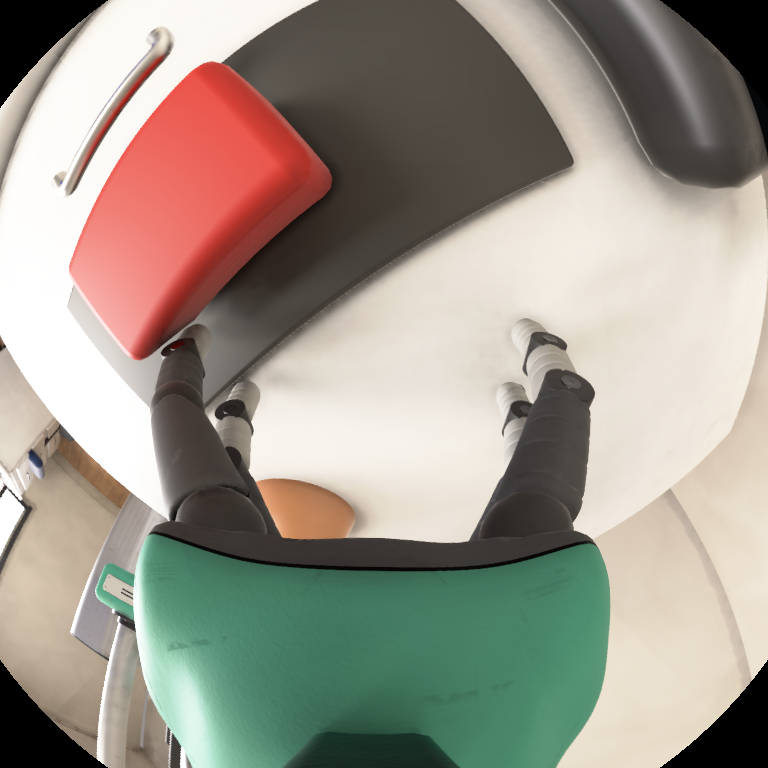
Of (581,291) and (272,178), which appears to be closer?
(272,178)

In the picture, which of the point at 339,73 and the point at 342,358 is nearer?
the point at 339,73

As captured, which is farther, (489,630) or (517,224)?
(517,224)

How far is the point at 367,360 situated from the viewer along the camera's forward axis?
6.13 inches

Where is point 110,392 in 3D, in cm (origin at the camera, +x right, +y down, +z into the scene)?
(-23.2, 0.7, 16.2)

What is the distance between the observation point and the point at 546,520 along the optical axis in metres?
0.039

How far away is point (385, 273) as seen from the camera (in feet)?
0.425

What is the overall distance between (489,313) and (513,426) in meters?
0.062

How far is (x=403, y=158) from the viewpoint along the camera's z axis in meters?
0.090

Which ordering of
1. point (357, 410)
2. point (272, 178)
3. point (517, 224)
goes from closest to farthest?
1. point (272, 178)
2. point (517, 224)
3. point (357, 410)

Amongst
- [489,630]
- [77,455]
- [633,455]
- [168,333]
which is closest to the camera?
[489,630]

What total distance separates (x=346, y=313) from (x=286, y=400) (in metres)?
0.068

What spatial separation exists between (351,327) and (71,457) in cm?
387.9

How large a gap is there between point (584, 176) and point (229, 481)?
0.194 m

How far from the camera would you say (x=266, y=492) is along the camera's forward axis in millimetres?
206

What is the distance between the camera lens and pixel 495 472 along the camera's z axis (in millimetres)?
215

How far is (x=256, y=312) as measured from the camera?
0.126 meters

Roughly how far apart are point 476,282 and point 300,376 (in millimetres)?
109

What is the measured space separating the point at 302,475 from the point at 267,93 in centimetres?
24.1

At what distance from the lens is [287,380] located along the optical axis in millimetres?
161

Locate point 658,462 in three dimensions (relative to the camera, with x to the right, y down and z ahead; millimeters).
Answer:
(367, 105, 244)

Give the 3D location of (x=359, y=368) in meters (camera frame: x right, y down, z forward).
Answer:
(-0.014, -0.009, 0.158)

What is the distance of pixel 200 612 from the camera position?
2.2cm
